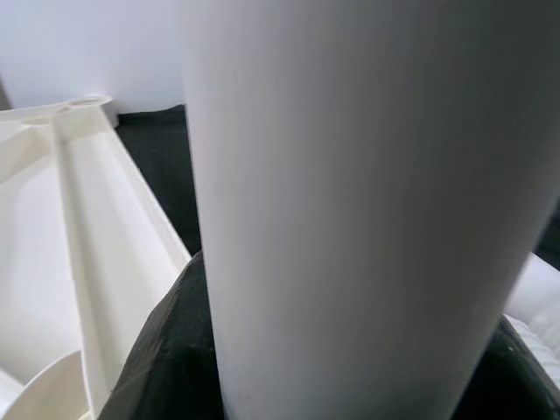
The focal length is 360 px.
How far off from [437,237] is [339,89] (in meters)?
0.024

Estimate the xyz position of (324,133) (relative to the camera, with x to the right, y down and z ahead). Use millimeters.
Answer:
(6, -9, 45)

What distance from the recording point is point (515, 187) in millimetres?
48

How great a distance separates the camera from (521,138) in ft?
0.148

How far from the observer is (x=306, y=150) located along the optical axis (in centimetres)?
4.6

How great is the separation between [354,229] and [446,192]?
1.3cm

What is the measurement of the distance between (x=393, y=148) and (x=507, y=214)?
2.1cm

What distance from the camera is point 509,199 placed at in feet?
0.160

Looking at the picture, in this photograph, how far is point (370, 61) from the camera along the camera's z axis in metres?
0.042

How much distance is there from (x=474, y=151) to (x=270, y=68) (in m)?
0.028

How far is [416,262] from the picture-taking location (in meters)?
0.051

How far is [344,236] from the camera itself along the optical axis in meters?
0.049

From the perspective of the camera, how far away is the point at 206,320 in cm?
6.1

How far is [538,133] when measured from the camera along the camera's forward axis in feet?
0.148

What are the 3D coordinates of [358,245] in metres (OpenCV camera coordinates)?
(0.011, 0.006, 0.050)

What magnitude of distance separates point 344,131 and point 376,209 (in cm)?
1.1

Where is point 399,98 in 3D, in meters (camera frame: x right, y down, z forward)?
(0.014, -0.013, 0.043)
